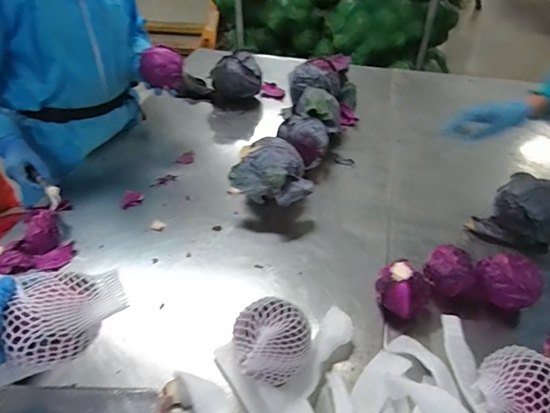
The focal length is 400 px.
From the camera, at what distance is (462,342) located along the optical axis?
68.0 centimetres

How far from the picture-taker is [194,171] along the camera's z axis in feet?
3.49

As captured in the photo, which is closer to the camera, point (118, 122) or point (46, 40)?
point (46, 40)

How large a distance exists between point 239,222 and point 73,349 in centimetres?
48.2

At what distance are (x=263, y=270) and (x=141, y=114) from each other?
0.70 m

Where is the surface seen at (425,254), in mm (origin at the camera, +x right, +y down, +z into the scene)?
(329, 105, 884)

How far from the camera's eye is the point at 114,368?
2.133 feet

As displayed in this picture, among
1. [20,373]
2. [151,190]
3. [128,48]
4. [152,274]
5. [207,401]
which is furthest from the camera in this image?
[128,48]

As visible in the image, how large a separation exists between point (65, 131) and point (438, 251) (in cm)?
94.5

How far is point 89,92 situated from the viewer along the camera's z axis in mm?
1047

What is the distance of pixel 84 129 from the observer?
1.07m

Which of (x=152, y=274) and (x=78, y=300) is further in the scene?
(x=152, y=274)

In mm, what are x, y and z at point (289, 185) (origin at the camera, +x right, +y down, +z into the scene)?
(31, -46, 863)

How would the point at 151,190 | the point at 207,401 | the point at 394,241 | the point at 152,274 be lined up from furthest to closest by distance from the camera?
the point at 151,190 > the point at 394,241 > the point at 152,274 > the point at 207,401

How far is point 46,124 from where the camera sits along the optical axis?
1020 mm

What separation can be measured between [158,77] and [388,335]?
0.79 metres

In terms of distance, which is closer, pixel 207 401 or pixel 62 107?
pixel 207 401

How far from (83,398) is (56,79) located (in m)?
0.78

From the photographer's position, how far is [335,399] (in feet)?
1.95

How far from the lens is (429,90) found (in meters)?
1.51

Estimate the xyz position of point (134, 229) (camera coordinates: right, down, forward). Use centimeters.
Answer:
(-30.8, 5.1, 88.4)

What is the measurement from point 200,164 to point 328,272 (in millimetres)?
481

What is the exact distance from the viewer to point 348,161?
1110mm
